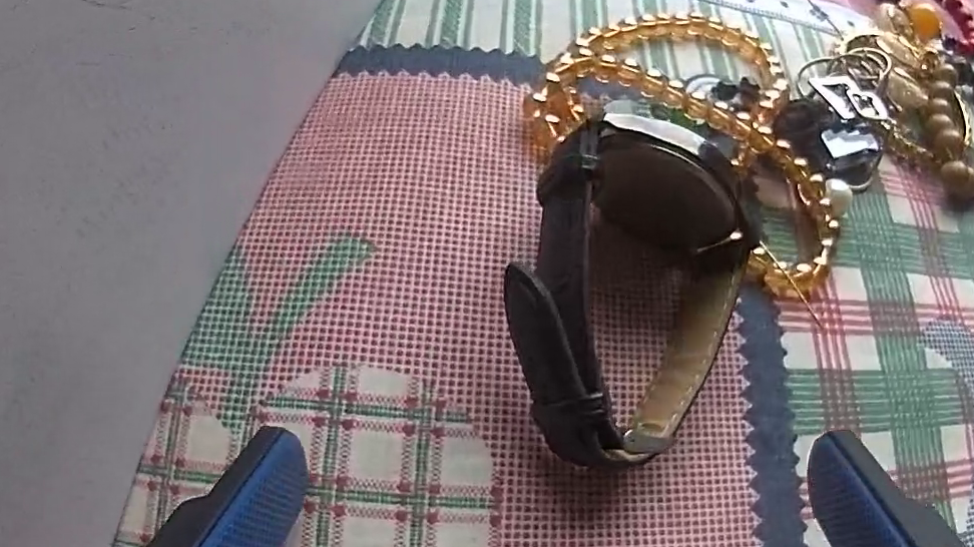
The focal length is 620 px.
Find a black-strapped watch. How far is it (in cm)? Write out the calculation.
Location: (633, 163)
Opposite edges: (558, 455), (681, 125)
Size in the image = √((681 − 558)² + (455 − 125)²) = 352 px
Physical size ≈ 7.4 cm
Depth = focal length × physical size ÷ size in the image = 620 × 7.4 ÷ 352 = 13.0 cm
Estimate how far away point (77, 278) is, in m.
0.078
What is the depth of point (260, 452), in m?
0.095
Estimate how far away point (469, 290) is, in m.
0.141
